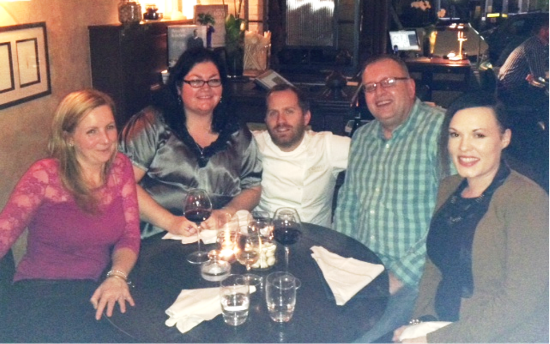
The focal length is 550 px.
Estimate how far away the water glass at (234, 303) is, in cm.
141.4
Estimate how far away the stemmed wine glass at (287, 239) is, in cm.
172.9
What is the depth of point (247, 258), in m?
1.714
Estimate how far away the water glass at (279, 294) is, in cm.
141.1
